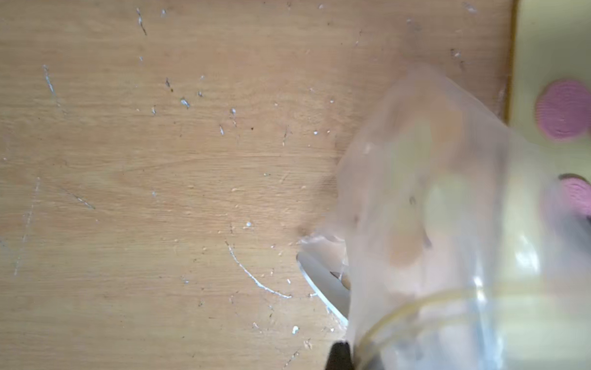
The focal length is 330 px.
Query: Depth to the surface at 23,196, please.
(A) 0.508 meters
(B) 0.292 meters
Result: B
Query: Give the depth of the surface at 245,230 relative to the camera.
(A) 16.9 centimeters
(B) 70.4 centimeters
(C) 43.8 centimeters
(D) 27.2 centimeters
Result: D
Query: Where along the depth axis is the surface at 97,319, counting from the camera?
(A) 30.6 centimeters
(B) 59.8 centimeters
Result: A
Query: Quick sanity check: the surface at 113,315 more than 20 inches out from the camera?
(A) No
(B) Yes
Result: A
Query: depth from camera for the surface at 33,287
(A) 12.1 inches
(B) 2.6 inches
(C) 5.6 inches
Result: A
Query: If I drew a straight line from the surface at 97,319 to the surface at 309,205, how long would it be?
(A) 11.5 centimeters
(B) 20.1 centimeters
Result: B
